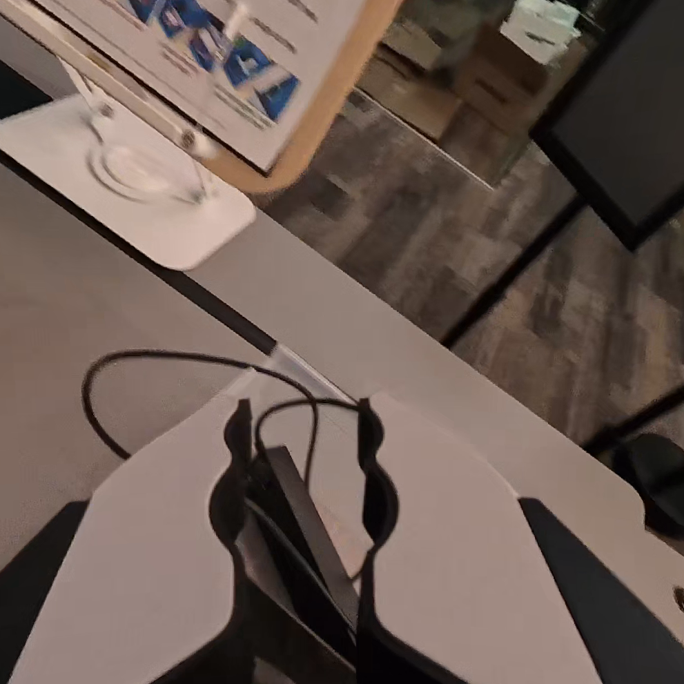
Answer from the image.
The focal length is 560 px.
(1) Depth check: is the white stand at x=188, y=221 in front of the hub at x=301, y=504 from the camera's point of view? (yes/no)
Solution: No
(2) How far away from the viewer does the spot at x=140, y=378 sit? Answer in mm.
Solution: 445 millimeters
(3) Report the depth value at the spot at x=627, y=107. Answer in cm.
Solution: 82.0 centimeters
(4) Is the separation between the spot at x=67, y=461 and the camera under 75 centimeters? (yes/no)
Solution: Yes
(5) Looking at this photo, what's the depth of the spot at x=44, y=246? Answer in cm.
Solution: 48.8 centimeters
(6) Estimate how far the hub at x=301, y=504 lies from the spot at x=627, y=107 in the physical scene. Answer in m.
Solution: 0.724 meters
